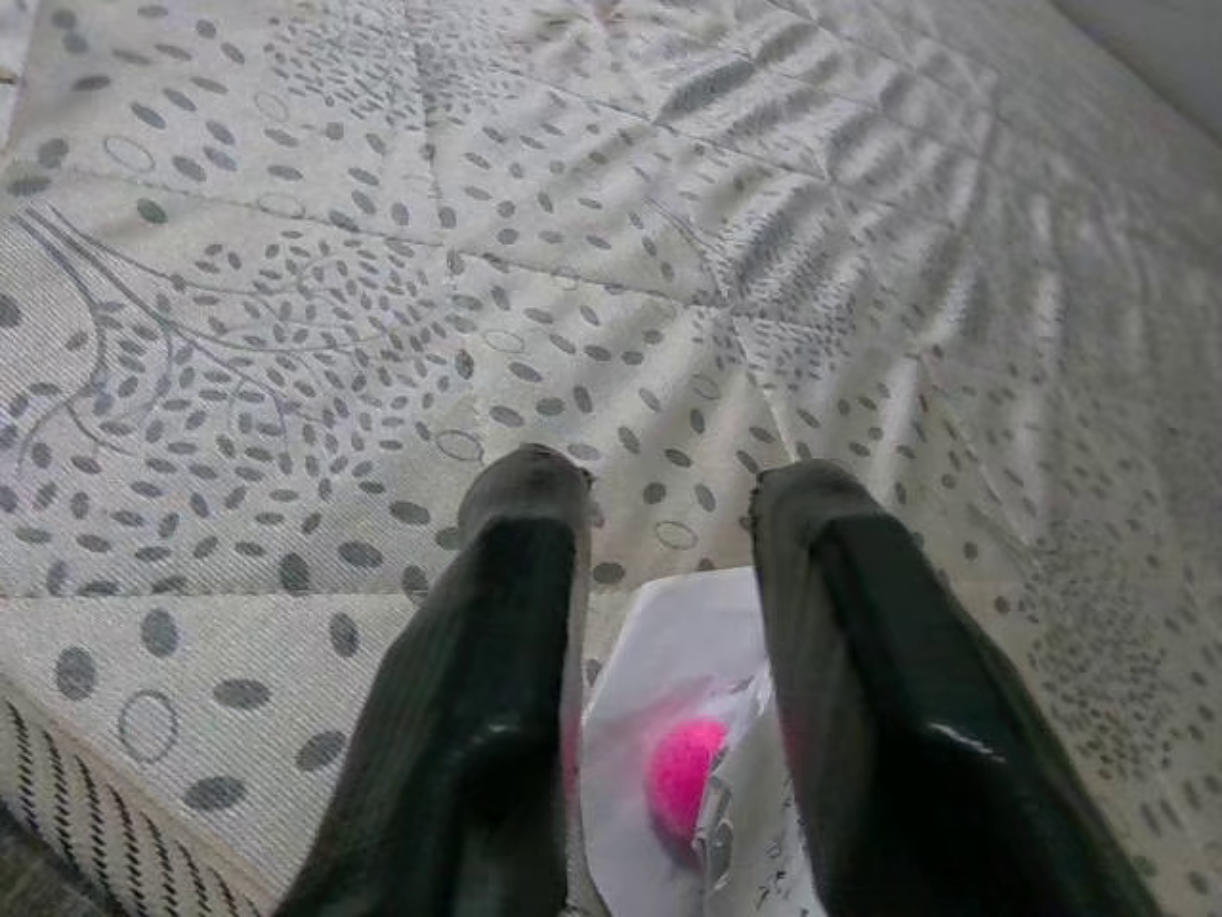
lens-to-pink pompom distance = 6.1 in
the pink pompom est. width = 0.5 in
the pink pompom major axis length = 0.9 in
